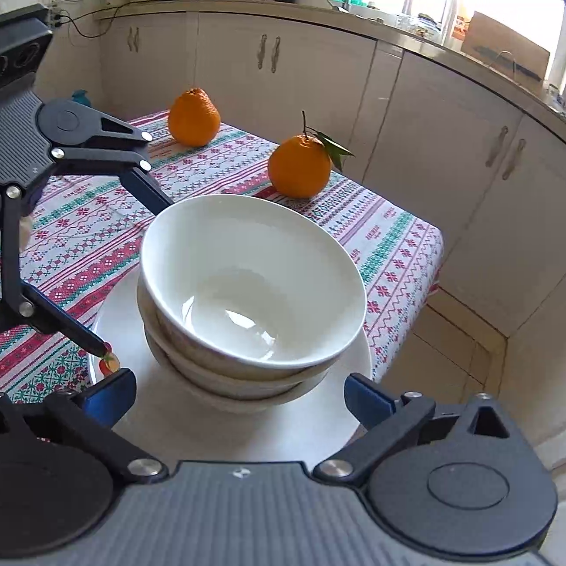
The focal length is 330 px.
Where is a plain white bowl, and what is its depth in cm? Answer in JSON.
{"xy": [253, 281], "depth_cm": 17.9}
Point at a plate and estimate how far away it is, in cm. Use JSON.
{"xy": [169, 423], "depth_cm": 18.6}
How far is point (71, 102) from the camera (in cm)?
16.5
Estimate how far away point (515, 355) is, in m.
0.752
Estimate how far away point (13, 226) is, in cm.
13.1
